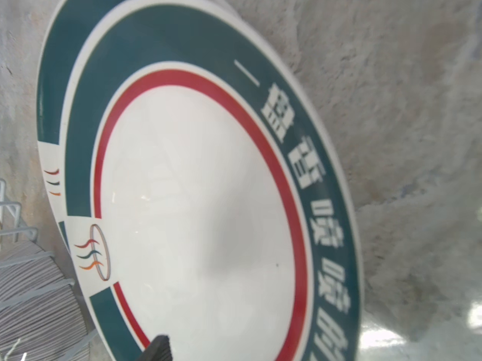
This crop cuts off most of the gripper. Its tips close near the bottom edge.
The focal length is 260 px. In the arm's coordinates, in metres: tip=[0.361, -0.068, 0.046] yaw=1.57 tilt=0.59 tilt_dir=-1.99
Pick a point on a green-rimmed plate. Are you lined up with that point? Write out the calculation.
Green-rimmed plate: pixel (198, 188)
Where the gripper would land: (260, 324)
Offset right in the picture ≈ -0.032 m
Offset up in the picture ≈ 0.051 m
Picture right, in the arm's axes = (cos(yaw), sin(yaw)) = (cos(1.57), sin(1.57)) = (0.001, 1.000)
Picture up, in the arm's axes = (-sin(yaw), cos(yaw)) = (-1.000, 0.001)
Move = offset right * picture right + offset up * picture up = -0.032 * (0.001, 1.000) + 0.051 * (-1.000, 0.001) = (-0.051, -0.032) m
New position = tip + move = (0.361, -0.068) + (-0.051, -0.032) = (0.310, -0.100) m
Length of the move = sqrt((-0.051)^2 + (-0.032)^2) = 0.060 m
Lined up (within 0.02 m)? 0.060 >= 0.02, so no
